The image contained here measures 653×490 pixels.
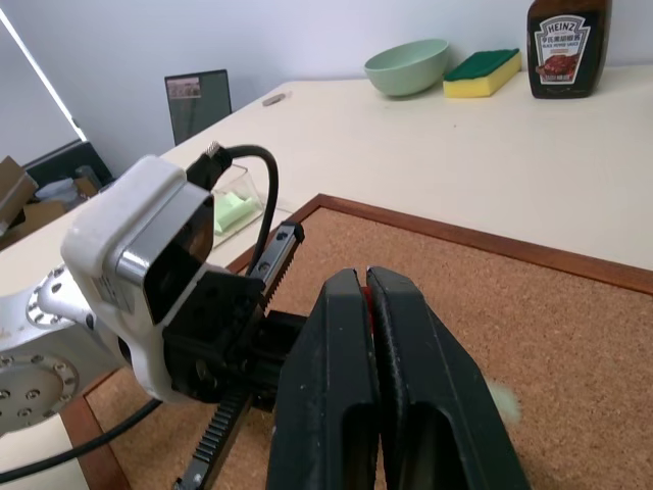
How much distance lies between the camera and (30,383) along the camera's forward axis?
0.643 feet

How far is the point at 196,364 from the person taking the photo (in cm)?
15.9

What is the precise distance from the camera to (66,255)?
11.6 cm

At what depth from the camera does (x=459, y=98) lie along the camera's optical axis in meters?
0.550

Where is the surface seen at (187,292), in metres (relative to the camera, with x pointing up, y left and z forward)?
(-0.020, 0.056, 0.168)

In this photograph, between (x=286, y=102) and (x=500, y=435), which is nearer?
(x=500, y=435)

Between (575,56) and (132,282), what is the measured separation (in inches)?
19.51

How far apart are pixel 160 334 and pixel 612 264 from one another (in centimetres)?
25.1

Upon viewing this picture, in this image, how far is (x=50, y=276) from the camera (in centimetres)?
20.6

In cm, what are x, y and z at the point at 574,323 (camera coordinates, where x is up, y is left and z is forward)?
(-4.3, -13.8, 21.8)

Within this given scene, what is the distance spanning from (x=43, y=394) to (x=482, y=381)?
226 mm

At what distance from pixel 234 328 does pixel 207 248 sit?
34 mm

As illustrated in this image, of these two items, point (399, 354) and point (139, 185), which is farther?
point (139, 185)

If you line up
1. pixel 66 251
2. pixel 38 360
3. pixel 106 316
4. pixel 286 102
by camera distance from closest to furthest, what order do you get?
pixel 66 251, pixel 106 316, pixel 38 360, pixel 286 102

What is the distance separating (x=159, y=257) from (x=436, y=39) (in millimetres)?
640

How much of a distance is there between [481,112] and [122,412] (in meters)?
0.491

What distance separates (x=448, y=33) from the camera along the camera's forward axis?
1.994ft

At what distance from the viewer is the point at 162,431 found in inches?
9.76

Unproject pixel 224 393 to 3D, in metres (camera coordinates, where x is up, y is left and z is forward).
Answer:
(-0.062, 0.041, 0.168)

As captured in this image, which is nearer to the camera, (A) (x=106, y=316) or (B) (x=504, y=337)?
(A) (x=106, y=316)

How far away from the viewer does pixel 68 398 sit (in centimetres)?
21.5

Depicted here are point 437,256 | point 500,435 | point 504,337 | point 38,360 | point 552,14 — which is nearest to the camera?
point 500,435

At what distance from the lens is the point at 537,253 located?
0.264 metres
